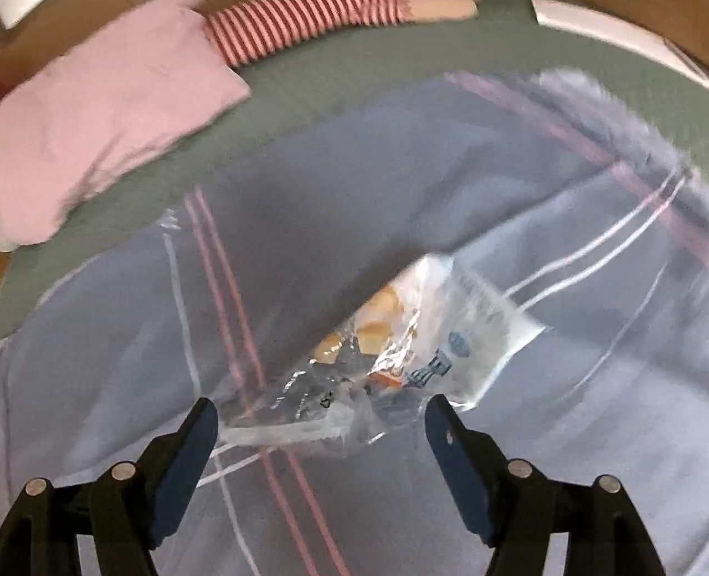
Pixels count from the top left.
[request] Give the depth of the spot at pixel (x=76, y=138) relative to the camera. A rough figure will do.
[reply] approx. 0.36 m
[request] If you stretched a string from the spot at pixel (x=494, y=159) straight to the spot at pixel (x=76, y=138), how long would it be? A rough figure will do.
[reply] approx. 0.58 m
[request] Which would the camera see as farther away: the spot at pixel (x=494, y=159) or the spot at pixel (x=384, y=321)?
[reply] the spot at pixel (x=494, y=159)
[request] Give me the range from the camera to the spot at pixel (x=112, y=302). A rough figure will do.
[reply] approx. 0.26 m
